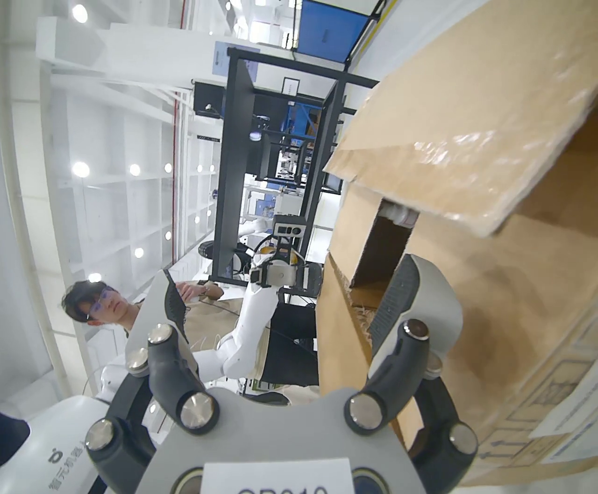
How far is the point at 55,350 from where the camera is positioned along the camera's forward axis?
2.965 meters

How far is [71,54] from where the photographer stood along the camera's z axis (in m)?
2.424

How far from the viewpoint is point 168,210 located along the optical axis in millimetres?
5374

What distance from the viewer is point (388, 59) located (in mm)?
1894

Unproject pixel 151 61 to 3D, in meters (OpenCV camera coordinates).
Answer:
(-2.061, -2.779, 3.118)

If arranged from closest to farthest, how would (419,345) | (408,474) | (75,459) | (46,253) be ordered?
(408,474) < (419,345) < (75,459) < (46,253)

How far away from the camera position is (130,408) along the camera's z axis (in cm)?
6.7

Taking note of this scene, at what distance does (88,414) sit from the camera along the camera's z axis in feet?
1.241

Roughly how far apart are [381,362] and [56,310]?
4241 millimetres

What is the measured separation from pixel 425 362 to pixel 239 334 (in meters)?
0.609

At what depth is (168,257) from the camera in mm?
5632

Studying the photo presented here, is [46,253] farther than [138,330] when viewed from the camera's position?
Yes

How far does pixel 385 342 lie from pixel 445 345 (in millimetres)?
20

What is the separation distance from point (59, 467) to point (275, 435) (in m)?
0.500

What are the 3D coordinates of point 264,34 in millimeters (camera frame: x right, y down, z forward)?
(-445, -3680, 3646)

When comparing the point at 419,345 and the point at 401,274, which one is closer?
the point at 419,345

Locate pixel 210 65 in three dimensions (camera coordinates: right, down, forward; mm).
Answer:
(-1197, -2734, 3212)

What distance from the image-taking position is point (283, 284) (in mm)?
431

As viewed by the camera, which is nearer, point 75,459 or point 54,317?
point 75,459

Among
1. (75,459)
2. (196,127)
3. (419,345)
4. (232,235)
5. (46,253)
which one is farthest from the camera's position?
(196,127)

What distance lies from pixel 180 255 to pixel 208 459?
244.40 inches

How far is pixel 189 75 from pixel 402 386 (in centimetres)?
439.3

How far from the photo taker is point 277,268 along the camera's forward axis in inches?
16.74
